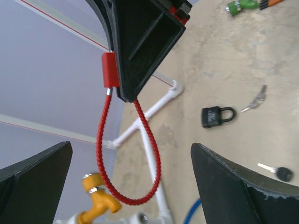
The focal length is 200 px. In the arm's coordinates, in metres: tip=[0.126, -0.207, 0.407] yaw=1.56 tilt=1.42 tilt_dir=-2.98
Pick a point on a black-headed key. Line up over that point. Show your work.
Black-headed key: pixel (279, 173)
Spot straight below the gripper: (288, 192)
Gap right in the picture ≈ -0.003 m
Gap up in the picture ≈ 0.037 m
Picture right, in the arm's axes = (cos(yaw), sin(yaw)) = (cos(1.56), sin(1.56)) = (0.011, 1.000)
Picture up, in the arm's axes = (-sin(yaw), cos(yaw)) = (-1.000, 0.011)
Move = gap right × picture right + gap up × picture up = -0.003 × (0.011, 1.000) + 0.037 × (-1.000, 0.011) = (-0.037, -0.003) m
Target = tip + move = (0.126, -0.207) + (-0.037, -0.003) = (0.089, -0.210) m
Length of the move = √((-0.037)² + (-0.003)²) = 0.037 m
Lined up to begin with (within 0.02 m)? 0.037 ≥ 0.02, so no
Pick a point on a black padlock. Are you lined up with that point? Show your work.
Black padlock: pixel (217, 116)
Spot straight below the gripper: (288, 192)
Gap right in the picture ≈ -0.098 m
Gap up in the picture ≈ 0.199 m
Picture right, in the arm's axes = (cos(yaw), sin(yaw)) = (cos(1.56), sin(1.56)) = (0.011, 1.000)
Picture up, in the arm's axes = (-sin(yaw), cos(yaw)) = (-1.000, 0.011)
Move = gap right × picture right + gap up × picture up = -0.098 × (0.011, 1.000) + 0.199 × (-1.000, 0.011) = (-0.200, -0.096) m
Target = tip + move = (0.126, -0.207) + (-0.200, -0.096) = (-0.074, -0.303) m
Length of the move = √((-0.200)² + (-0.096)²) = 0.222 m
Lined up (within 0.02 m)? 0.222 ≥ 0.02, so no
